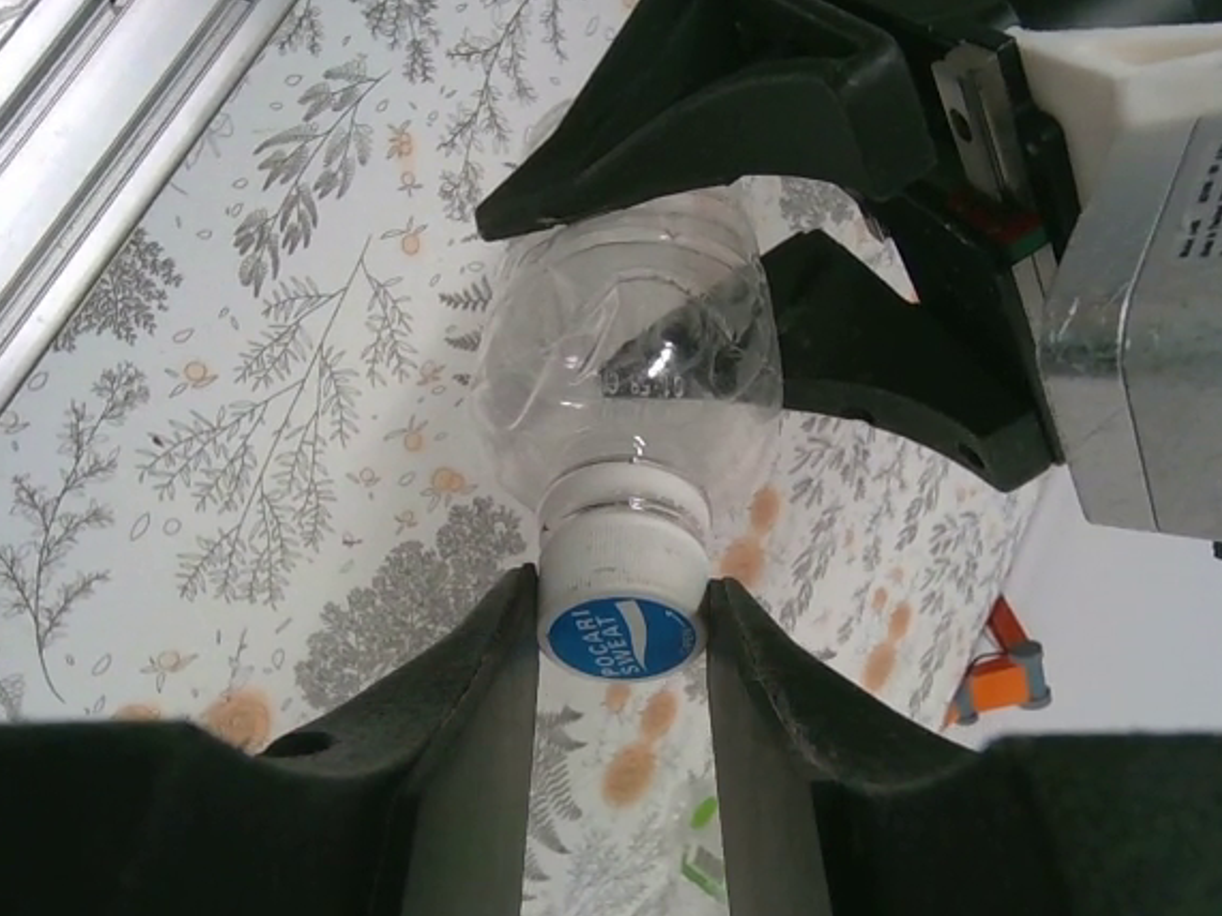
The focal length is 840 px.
For a two-finger grasp, how wide is the white bottle cap @ (623, 557)?
Answer:
Approx. 28 mm
